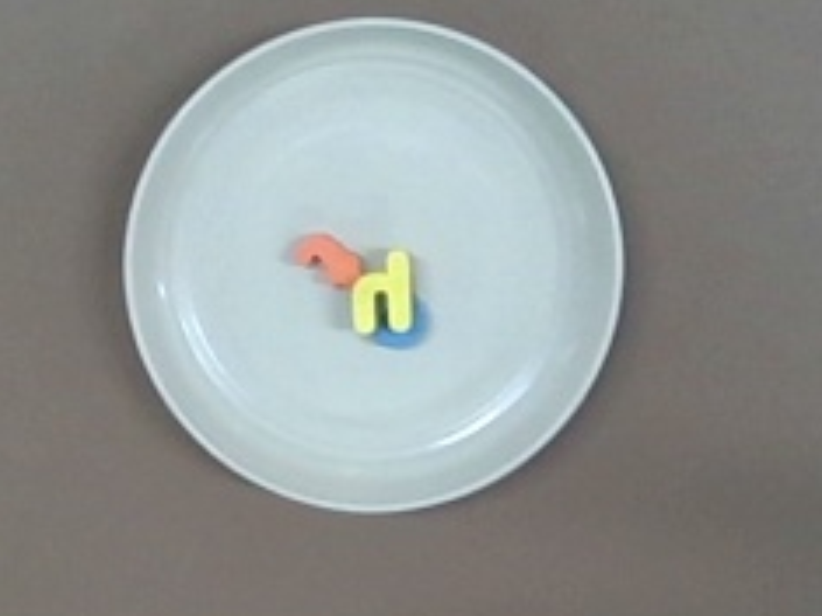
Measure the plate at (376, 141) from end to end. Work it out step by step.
Real size ≈ 19.9 cm
Edge pixels: (124, 264), (620, 264)
Size in pixels = 620 − 124 = 496 px
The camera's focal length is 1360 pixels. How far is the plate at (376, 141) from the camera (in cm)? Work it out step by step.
Distance from the camera = focal length × real size / size in pixels = 1360 × 19.9 / 496 = 54.6 cm
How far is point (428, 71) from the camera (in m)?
0.53
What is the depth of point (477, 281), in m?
0.56
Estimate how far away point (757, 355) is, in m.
0.56
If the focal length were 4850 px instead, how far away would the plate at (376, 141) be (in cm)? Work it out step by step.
Distance from the camera = focal length × real size / size in pixels = 4850 × 19.9 / 496 = 194.6 cm
